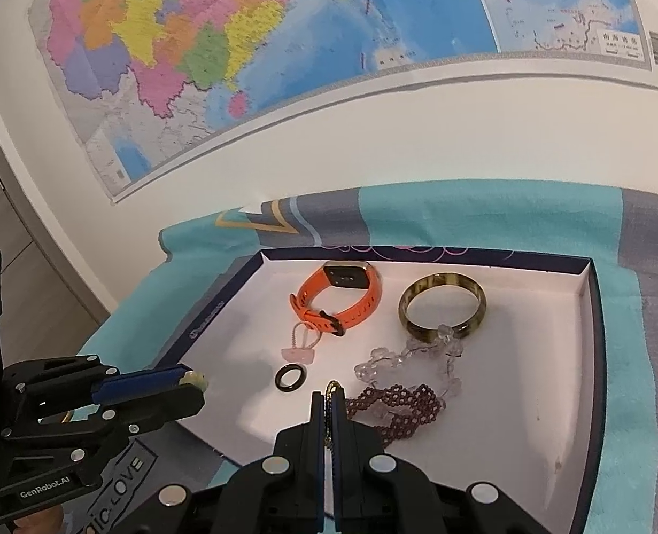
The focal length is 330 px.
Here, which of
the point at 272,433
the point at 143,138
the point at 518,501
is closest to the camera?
the point at 518,501

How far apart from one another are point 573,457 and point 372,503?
0.121m

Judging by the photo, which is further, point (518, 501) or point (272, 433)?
point (272, 433)

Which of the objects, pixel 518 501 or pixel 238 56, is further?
pixel 238 56

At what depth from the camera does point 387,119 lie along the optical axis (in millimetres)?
281

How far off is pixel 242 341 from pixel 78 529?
0.786 feet

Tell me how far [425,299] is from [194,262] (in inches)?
14.92

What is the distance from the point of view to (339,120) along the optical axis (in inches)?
12.03

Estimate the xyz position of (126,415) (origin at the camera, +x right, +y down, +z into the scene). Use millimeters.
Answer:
(-94, 65, 118)

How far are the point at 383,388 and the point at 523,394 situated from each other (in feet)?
0.271

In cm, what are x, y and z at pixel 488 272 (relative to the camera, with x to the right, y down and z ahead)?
(11.2, 0.1, 21.2)

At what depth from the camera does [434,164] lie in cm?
28.6

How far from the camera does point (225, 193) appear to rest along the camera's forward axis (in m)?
0.452

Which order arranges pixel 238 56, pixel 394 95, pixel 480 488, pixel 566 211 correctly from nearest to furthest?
pixel 480 488
pixel 566 211
pixel 394 95
pixel 238 56

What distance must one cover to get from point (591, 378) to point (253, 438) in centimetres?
20.6

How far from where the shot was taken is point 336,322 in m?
0.225

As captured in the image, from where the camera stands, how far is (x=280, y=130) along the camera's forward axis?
1.129ft

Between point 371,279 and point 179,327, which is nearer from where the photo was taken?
point 371,279

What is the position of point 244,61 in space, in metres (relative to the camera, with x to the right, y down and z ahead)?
(-0.089, -0.229, 0.299)

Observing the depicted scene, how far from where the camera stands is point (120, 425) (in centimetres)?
11.2

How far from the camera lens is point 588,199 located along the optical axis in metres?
0.207

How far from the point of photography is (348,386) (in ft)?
0.640

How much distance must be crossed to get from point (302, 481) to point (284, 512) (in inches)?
0.42
